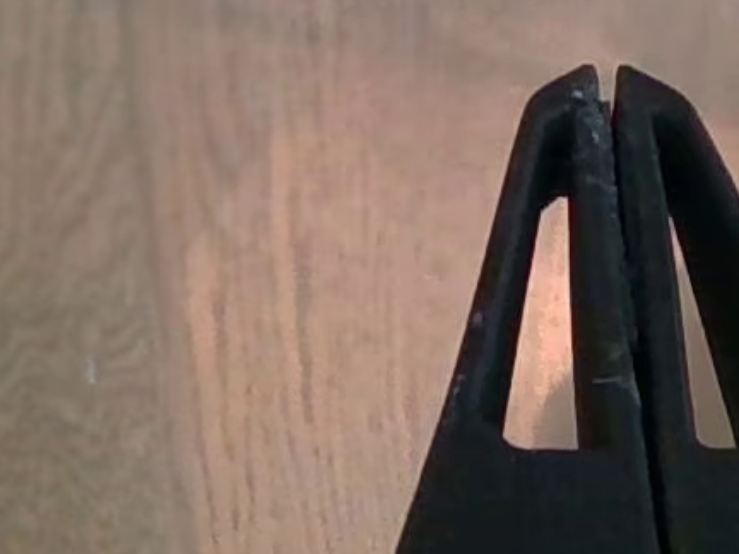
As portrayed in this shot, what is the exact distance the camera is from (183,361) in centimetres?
55.8

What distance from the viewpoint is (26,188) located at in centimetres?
51.8

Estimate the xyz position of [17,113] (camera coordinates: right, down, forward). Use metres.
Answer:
(-0.151, -0.072, 0.500)

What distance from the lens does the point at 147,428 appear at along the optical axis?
1.895 feet

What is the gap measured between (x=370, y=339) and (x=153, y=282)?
105mm

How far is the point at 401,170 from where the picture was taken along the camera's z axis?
1.663ft

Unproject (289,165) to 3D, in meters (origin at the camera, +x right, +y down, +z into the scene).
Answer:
(-0.035, -0.051, 0.508)

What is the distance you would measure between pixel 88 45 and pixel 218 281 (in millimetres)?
123

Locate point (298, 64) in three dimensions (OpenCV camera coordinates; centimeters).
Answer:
(-3.0, -9.2, 48.5)

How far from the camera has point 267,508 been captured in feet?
1.966

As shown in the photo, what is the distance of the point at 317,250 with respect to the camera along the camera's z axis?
52.8cm

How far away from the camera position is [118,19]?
18.82 inches

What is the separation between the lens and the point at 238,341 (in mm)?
552

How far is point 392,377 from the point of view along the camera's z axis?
22.01 inches
